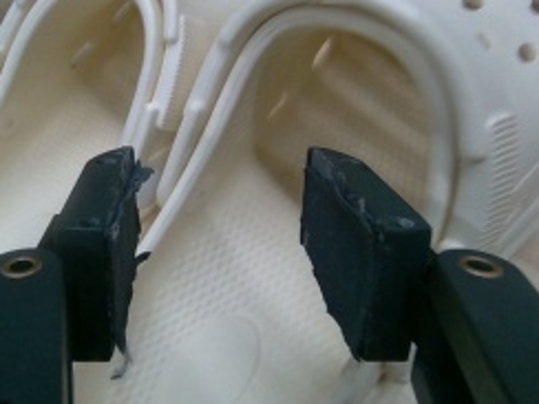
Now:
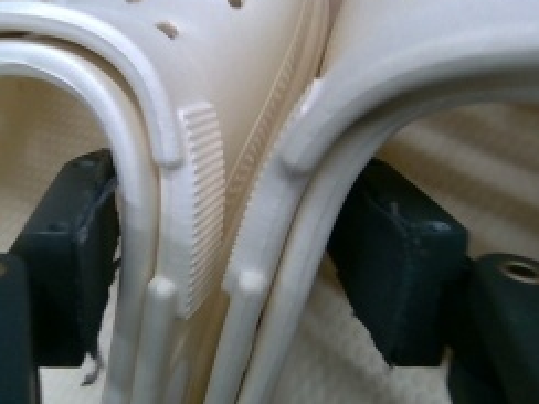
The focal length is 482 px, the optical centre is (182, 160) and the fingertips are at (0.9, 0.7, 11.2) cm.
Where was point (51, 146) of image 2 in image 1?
[122, 72]
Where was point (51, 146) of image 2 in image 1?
[122, 72]
